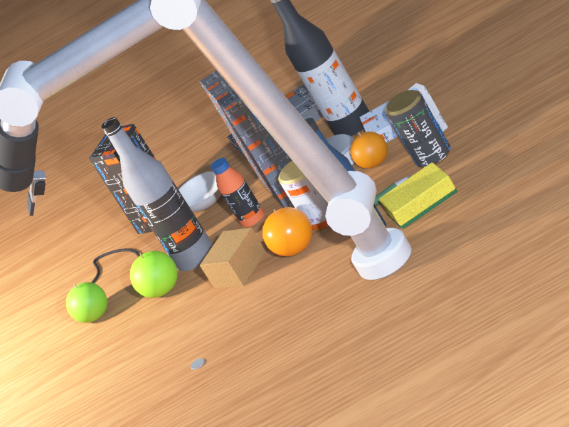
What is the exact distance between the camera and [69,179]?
4.797 metres

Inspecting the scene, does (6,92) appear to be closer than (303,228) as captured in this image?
Yes

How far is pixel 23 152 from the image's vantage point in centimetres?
388.2

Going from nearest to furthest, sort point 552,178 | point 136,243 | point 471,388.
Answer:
point 471,388
point 552,178
point 136,243

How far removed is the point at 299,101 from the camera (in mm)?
4542

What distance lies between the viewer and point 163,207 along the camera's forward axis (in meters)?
4.206

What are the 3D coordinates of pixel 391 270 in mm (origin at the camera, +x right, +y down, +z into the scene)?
(170, 90, 3929)

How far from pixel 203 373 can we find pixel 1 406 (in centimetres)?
43.1

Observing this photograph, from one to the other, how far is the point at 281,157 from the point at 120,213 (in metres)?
0.467

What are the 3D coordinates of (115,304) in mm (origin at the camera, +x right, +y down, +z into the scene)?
(-294, 159, 4303)

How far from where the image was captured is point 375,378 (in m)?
3.721

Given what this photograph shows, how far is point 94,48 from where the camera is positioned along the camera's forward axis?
3.758 metres

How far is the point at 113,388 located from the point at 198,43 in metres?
0.652

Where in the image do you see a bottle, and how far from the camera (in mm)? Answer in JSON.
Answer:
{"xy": [237, 193], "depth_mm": 4258}

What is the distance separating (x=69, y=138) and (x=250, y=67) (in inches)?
48.46

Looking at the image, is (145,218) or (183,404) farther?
(145,218)

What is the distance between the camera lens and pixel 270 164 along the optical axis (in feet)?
13.861

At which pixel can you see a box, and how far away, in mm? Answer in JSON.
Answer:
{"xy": [232, 258], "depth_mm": 4122}

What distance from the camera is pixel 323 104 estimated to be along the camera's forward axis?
434.7cm
